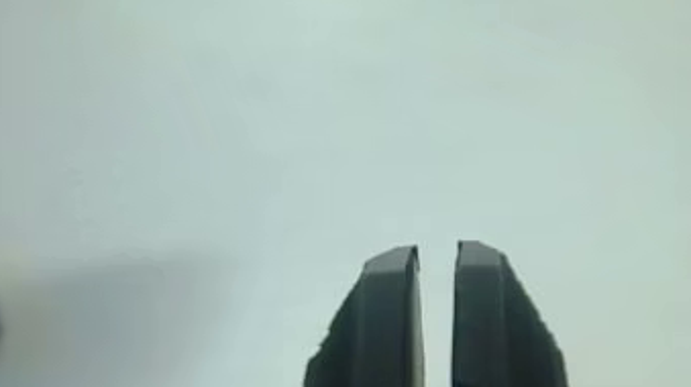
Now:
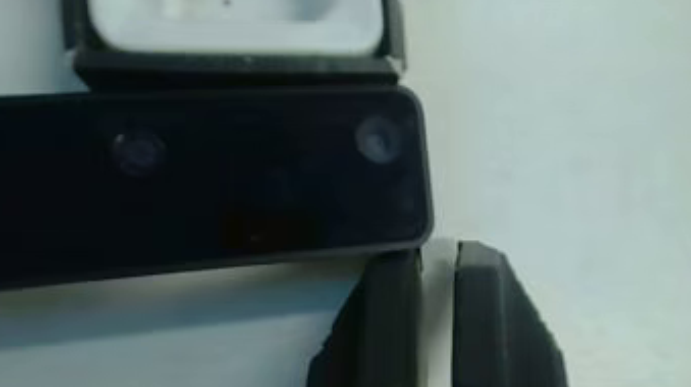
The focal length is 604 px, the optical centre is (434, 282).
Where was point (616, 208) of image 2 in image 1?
[131, 277]
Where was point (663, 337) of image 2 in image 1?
[197, 372]
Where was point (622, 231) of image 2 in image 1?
[141, 294]
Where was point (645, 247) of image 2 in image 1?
[166, 303]
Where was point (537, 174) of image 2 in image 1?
[43, 261]
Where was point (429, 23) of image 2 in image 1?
out of view
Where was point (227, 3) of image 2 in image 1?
out of view
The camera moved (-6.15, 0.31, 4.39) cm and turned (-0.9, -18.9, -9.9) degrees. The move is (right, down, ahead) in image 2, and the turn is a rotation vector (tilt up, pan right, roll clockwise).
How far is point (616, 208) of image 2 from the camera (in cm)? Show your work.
Match in image 1: (131, 277)
Lens distortion: small
With the camera's turn undone = (131, 277) rotated by (0.9, 18.9, 9.9) degrees = (356, 238)
Disparity in x = 356 - 616 = -260 px
Pixels from centre = 356 - 434 = -78 px
Depth = (focal length · move right - pixels from centre · move ahead) / disparity = (604 · (-6.15) - (-78) · 4.39) / (-260) = (-3714.6 - (-342.42)) / (-260) = -3372.18 / (-260) = 13.0 cm
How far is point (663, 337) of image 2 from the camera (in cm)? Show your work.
Match in image 1: (197, 372)
Lens distortion: small
With the camera's turn undone = (197, 372) rotated by (0.9, 18.9, 9.9) degrees = (397, 334)
Disparity in x = 397 - 663 = -266 px
Pixels from centre = 397 - 434 = -37 px
Depth = (focal length · move right - pixels from centre · move ahead) / disparity = (604 · (-6.15) - (-37) · 4.39) / (-266) = (-3714.6 - (-162.43)) / (-266) = -3552.17 / (-266) = 13.4 cm
